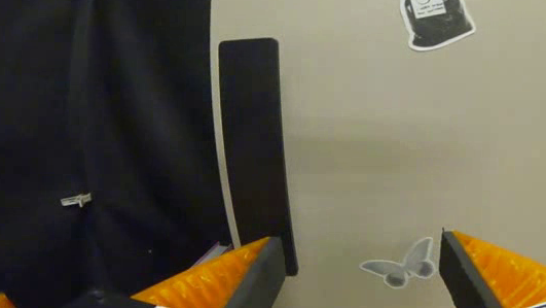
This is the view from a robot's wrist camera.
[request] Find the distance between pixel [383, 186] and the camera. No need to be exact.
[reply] 18 centimeters
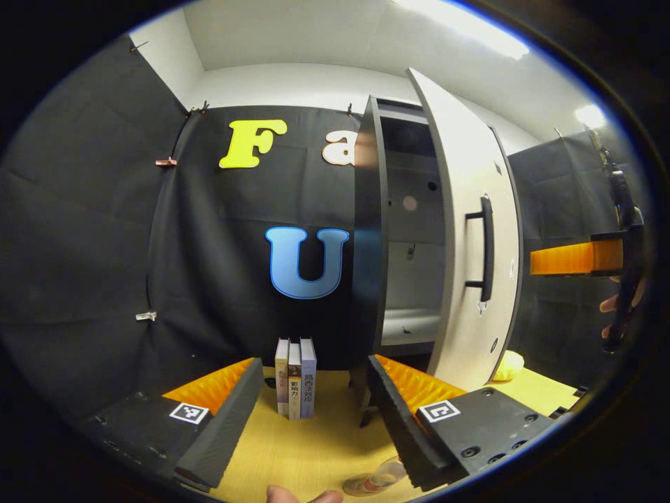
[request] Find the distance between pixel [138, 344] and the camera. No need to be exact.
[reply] 51 centimeters
